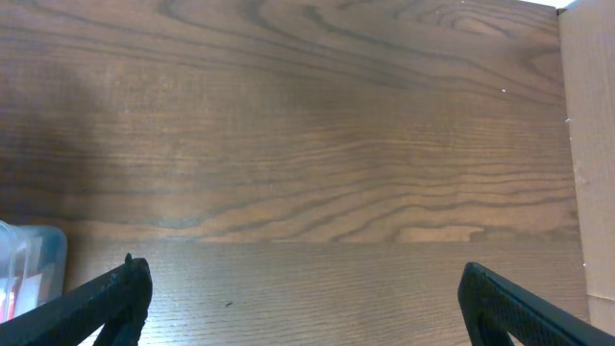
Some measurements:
| approach-axis distance from the jaw tips to the container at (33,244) (m) | 0.126 |
| the container lateral position vs fingertips (m; use signs: + is left) | 0.217 |
